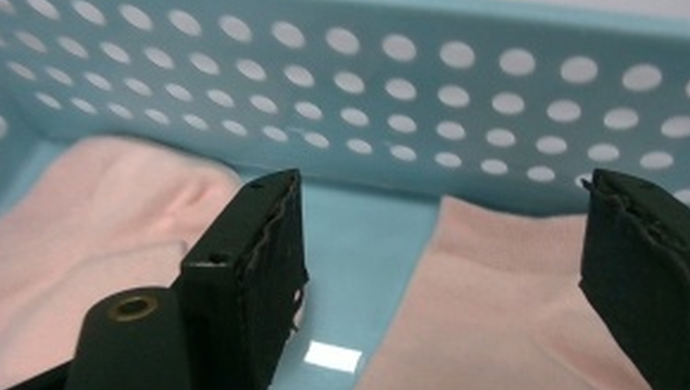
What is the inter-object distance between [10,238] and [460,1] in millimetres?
170

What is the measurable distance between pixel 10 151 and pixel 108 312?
0.170 m

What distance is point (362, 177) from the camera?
0.608 feet

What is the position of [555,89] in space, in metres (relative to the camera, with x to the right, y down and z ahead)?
(0.054, -0.027, 0.126)

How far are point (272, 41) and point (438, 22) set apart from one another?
0.047 m

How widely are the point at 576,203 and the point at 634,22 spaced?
2.84 inches

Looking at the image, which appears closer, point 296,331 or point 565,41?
point 565,41

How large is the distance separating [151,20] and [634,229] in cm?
13.3

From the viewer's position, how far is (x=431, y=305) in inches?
6.27

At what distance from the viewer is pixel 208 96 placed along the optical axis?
0.171 m

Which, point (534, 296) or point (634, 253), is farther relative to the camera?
point (534, 296)

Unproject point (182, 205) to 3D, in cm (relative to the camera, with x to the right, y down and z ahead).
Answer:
(-5.6, 0.4, 18.8)

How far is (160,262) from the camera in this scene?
0.160m

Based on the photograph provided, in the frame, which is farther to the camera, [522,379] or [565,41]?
[522,379]

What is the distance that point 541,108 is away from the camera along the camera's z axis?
0.133m

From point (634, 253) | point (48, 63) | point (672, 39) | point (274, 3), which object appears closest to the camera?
point (634, 253)

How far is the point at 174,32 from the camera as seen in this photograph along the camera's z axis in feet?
0.487

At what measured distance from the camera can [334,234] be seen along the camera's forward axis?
18.2 cm

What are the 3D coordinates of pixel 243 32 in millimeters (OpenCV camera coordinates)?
(-27, -44, 141)

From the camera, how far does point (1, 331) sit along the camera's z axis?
17.7 centimetres

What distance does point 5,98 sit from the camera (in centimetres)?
20.0

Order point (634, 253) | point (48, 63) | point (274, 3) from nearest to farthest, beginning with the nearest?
point (634, 253)
point (274, 3)
point (48, 63)

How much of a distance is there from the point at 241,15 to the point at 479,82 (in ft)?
0.211
